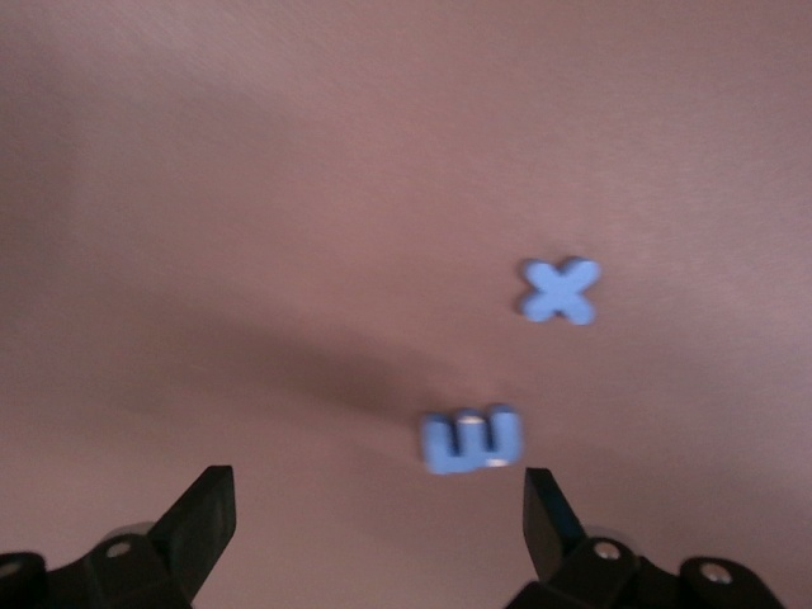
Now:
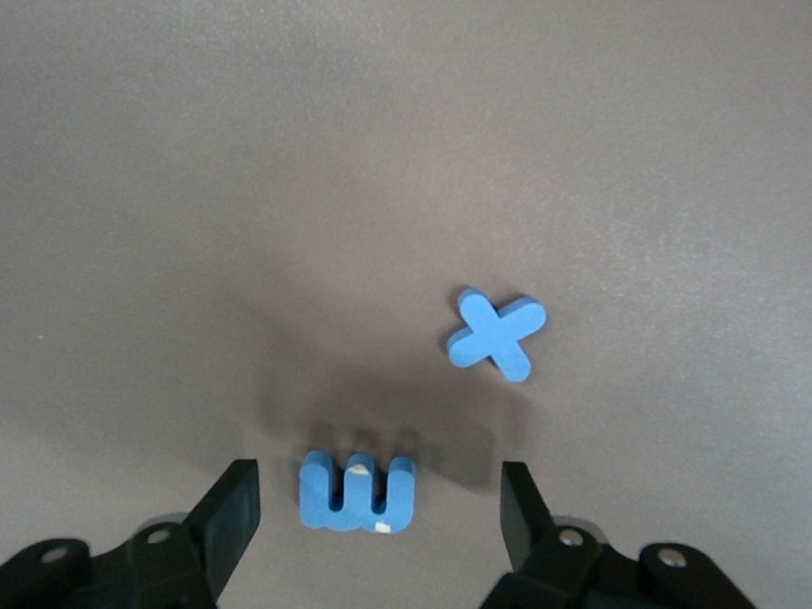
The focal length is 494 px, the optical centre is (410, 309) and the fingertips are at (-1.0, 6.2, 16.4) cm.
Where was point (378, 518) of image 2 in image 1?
[493, 455]
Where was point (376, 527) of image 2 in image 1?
[493, 463]
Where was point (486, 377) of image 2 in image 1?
[558, 326]
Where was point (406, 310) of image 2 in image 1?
[483, 286]
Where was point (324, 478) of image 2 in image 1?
[441, 433]
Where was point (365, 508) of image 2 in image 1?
[480, 449]
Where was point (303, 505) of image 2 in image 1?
[428, 458]
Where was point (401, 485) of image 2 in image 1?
[505, 425]
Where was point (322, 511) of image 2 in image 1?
[446, 459]
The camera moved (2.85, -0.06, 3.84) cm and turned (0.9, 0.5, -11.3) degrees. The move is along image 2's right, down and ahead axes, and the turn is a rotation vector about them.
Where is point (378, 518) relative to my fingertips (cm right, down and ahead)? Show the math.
Match in image 1: (493, 455)
Lens distortion: small
With the camera's turn undone = (493, 455) rotated by (-0.9, -0.5, 11.3) degrees = (458, 476)
Disparity in x = 458 - 378 = 80 px
Pixels from centre = 458 - 410 = 48 px
Depth = (focal length × move right - pixels from centre × move ahead) / disparity = (494 × 2.85 - 48 × 3.84) / 80 = (1407.9 - 184.32) / 80 = 1223.58 / 80 = 15.3 cm
Right of the camera = (x - centre x) × depth / focal length = (378 - 410) × 15.3 / 494 = -1.0 cm
Down from the camera = (y - centre y) × depth / focal length = (518 - 309) × 15.3 / 494 = 6.5 cm
Offset = (right, down, depth) - fingertips = (-1.0, 6.5, 15.3) - (-1.0, 6.2, 16.4) = (0.0, 0.3, -1.1) cm
Is that point where the fingertips would close? yes
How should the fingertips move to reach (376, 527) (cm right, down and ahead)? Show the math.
Match in image 1: (493, 463)
Lens distortion: small
With the camera's turn undone = (493, 463) rotated by (-0.9, -0.5, 11.3) degrees = (456, 484)
Disparity in x = 456 - 376 = 80 px
Pixels from centre = 456 - 410 = 46 px
Depth = (focal length × move right - pixels from centre × move ahead) / disparity = (494 × 2.85 - 46 × 3.84) / 80 = (1407.9 - 176.64) / 80 = 1231.26 / 80 = 15.4 cm
Right of the camera = (x - centre x) × depth / focal length = (376 - 410) × 15.4 / 494 = -1.1 cm
Down from the camera = (y - centre y) × depth / focal length = (527 - 309) × 15.4 / 494 = 6.8 cm
Offset = (right, down, depth) - fingertips = (-1.1, 6.8, 15.4) - (-1.0, 6.2, 16.4) = (-0.1, 0.6, -1.0) cm
Is that point where the fingertips would close? yes
